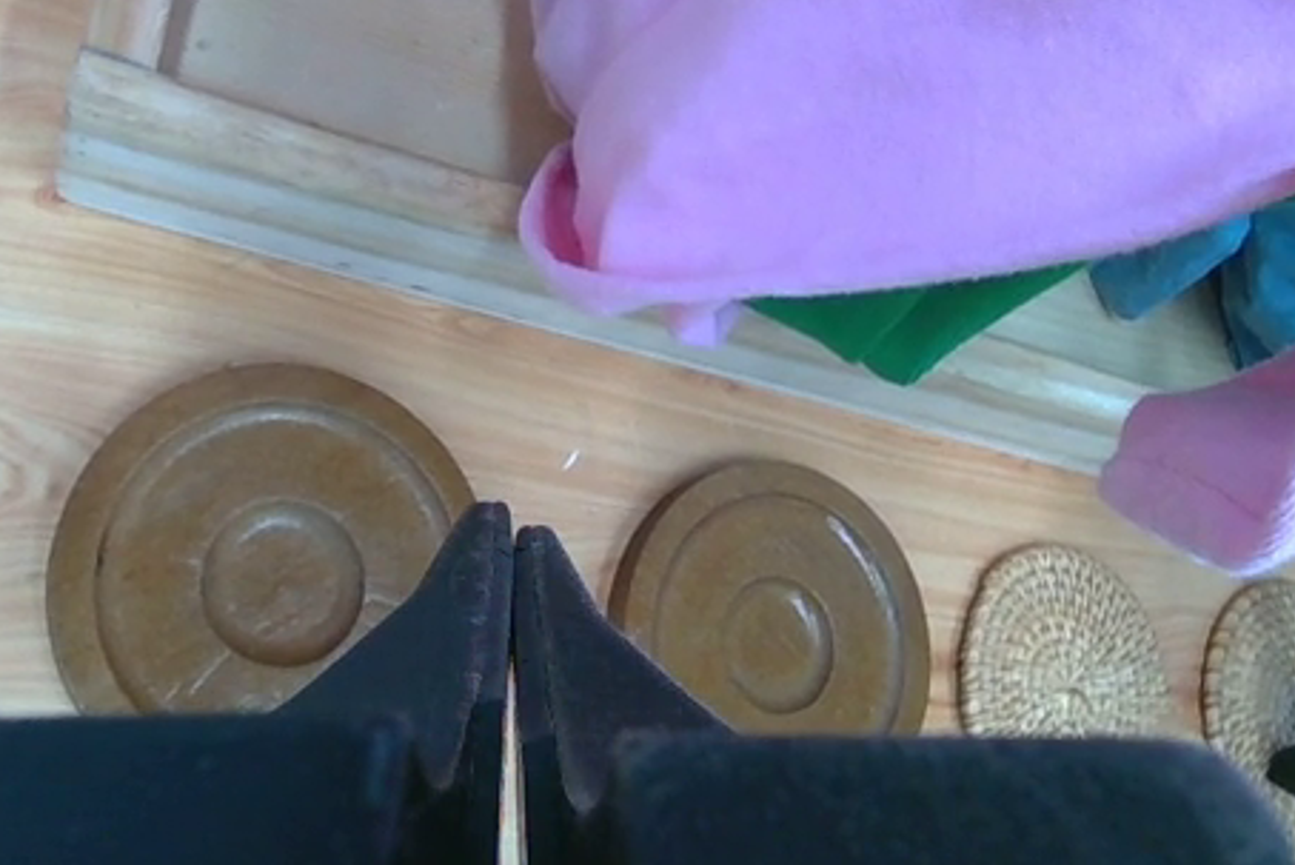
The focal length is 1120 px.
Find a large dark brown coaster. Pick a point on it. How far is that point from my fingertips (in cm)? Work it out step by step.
Where the fingertips would meet: at (511, 545), depth ~ 14.9 cm
Large dark brown coaster: at (275, 503), depth ~ 27.8 cm
Forward = object depth - fingertip depth = 27.8 - 14.9 = 12.9 cm
Right of the fingertips ~ -5.9 cm
Down from the fingertips ~ 0.6 cm
Straight-line distance = sqrt(forward**2 + right**2 + down**2) = sqrt(12.9**2 + (-5.9)**2 + 0.6**2) = 14.2 cm
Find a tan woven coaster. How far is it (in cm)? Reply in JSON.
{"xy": [1287, 669], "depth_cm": 42.9}
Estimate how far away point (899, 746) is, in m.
0.034
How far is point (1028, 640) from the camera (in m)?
0.376
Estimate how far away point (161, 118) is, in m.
0.239
